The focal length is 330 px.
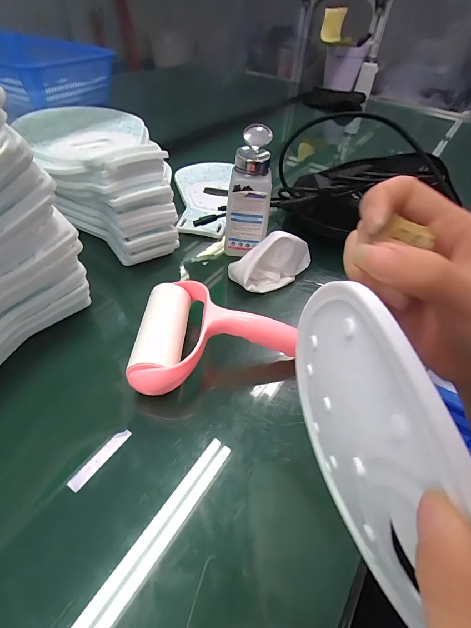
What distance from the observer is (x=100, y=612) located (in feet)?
2.31

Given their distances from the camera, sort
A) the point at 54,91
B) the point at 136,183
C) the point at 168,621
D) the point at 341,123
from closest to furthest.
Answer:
the point at 168,621
the point at 136,183
the point at 54,91
the point at 341,123

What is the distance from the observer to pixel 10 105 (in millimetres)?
693

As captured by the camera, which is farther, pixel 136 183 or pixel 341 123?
pixel 341 123

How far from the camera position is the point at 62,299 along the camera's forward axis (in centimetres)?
32.3

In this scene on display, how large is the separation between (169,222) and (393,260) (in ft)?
1.01

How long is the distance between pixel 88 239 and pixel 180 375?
11.85 inches

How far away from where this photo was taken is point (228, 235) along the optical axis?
42.2 cm

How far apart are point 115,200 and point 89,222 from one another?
118mm

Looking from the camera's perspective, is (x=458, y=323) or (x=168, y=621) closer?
(x=458, y=323)

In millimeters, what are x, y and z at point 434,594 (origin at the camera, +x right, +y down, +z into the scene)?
(37, 52, 61)

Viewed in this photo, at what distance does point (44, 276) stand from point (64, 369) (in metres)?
0.14

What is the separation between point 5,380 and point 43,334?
0.05 m

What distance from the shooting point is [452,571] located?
63mm

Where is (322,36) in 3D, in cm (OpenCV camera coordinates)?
(25.8, -82.5, 97.4)

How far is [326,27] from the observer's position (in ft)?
3.06

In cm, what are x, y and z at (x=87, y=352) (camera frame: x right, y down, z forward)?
(-17.7, 4.6, 39.1)

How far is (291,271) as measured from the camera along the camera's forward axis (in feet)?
1.37

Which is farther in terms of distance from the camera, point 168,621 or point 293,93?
point 293,93

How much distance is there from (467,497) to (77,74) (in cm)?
102.0

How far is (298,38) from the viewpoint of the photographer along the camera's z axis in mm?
1042

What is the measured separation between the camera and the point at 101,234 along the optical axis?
0.44 m

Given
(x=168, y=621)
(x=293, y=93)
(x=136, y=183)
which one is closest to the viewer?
(x=168, y=621)
